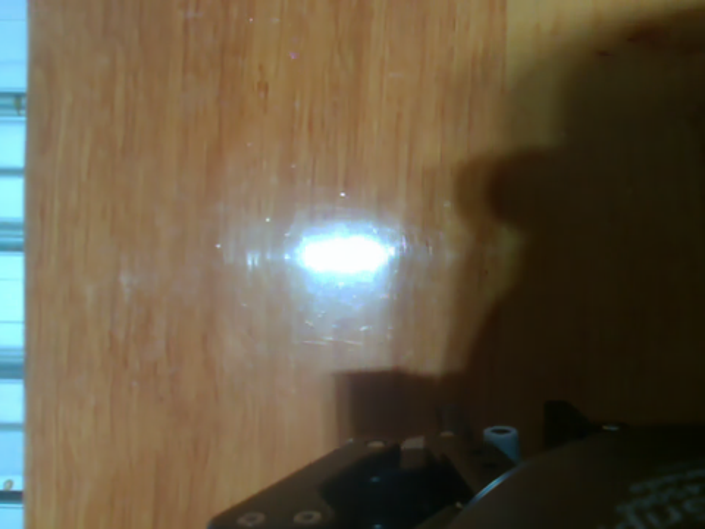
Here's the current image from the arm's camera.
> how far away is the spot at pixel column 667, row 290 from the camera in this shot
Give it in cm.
22.1
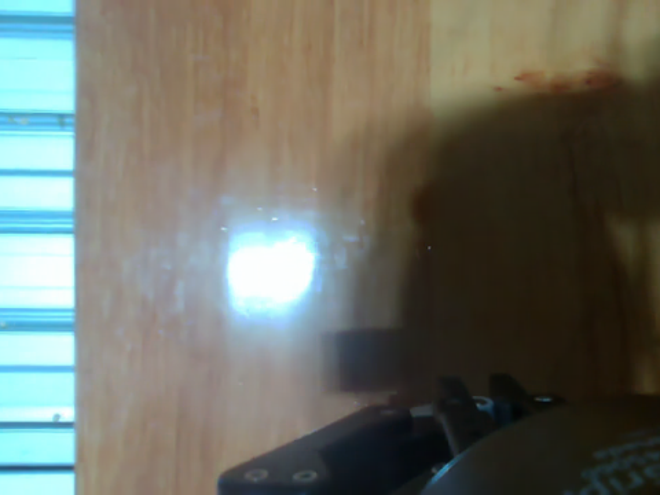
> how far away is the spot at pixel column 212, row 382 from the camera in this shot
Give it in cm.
29.2
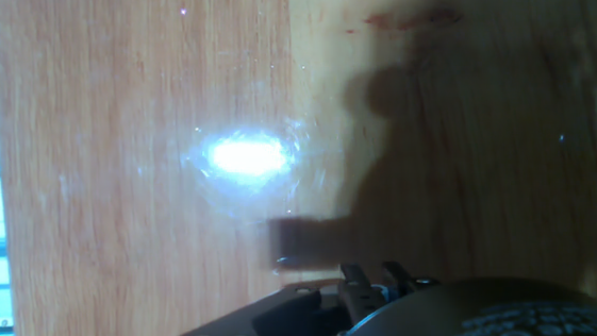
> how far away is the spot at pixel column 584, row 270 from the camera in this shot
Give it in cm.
26.9
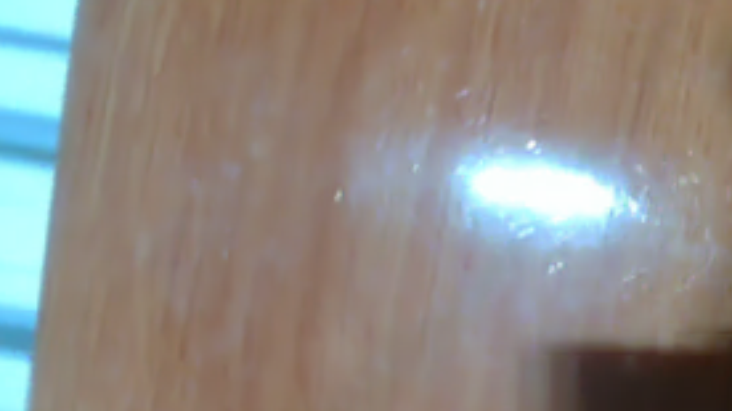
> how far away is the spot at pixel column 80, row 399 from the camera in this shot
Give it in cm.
30.0
